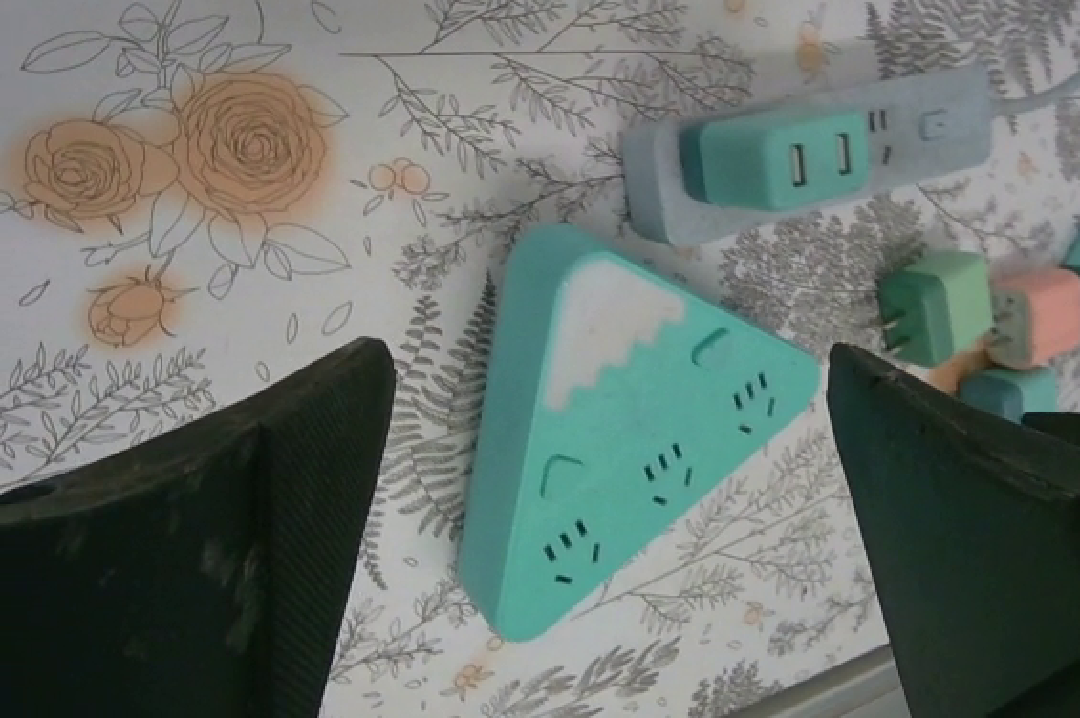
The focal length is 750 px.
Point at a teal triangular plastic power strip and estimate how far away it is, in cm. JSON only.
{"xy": [631, 392], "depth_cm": 24.0}
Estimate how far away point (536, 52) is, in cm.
25.3
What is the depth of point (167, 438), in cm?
9.4
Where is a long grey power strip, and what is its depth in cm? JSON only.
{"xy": [928, 121], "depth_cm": 30.4}
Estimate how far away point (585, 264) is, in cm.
21.5
